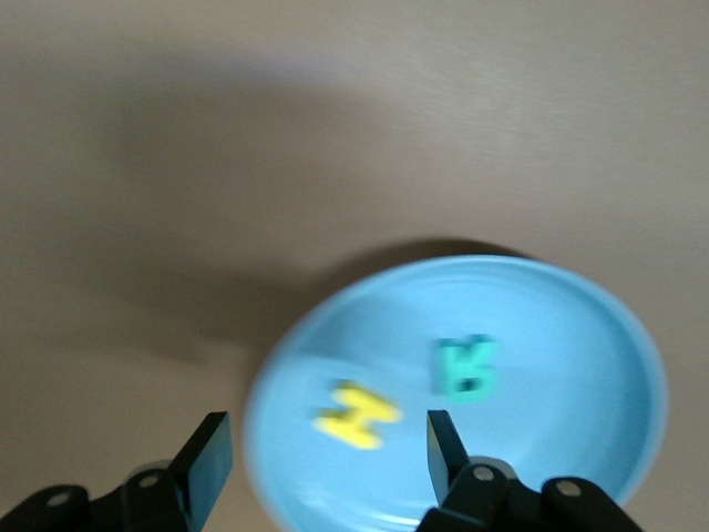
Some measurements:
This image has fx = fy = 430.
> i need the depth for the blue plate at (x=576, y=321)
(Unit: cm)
Its depth is about 20.2 cm.
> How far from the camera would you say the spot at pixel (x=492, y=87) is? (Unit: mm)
Around 171 mm.
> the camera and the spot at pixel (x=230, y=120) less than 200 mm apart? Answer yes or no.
Yes
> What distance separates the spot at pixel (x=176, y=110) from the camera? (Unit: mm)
The depth is 170 mm.
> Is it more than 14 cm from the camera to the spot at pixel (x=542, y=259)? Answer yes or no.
Yes
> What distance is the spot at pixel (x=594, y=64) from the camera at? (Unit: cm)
The spot at pixel (x=594, y=64) sits about 16.9 cm away.
